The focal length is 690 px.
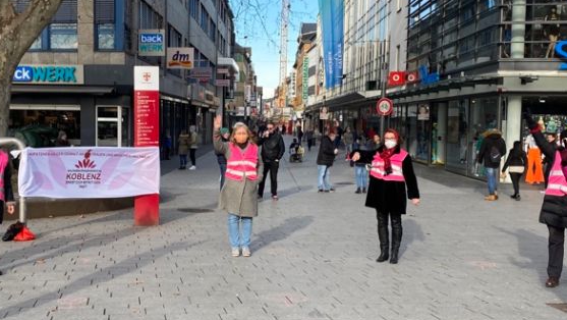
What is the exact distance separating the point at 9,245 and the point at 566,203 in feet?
23.4

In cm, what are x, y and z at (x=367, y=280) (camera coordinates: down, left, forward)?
(135, -93, 783)

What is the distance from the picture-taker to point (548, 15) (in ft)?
71.5

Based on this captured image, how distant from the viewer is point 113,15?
22.9 metres

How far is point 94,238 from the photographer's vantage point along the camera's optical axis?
10.0 metres

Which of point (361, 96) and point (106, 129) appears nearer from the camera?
point (106, 129)

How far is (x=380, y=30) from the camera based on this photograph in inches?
1683

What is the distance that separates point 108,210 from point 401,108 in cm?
2585

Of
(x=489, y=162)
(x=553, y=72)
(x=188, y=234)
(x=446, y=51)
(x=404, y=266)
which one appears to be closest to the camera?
(x=404, y=266)

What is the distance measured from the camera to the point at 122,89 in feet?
74.9

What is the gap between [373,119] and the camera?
42.5 m

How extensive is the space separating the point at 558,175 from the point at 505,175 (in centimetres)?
1424

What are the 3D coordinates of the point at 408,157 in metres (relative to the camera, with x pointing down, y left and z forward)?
(-0.03, -1.63, 9.34)

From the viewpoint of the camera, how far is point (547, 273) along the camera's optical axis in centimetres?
837

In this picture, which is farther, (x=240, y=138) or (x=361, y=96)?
(x=361, y=96)

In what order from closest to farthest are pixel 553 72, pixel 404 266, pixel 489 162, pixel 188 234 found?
1. pixel 404 266
2. pixel 188 234
3. pixel 489 162
4. pixel 553 72

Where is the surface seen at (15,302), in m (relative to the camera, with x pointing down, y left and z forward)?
(1.35, 2.53, 6.31)

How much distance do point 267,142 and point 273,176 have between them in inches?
37.3

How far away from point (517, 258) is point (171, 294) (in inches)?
197

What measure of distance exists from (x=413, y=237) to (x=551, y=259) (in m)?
3.26

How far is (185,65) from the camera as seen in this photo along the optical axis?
26344 mm

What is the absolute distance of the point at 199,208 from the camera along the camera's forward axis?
45.9 ft

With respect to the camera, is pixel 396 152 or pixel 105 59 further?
pixel 105 59
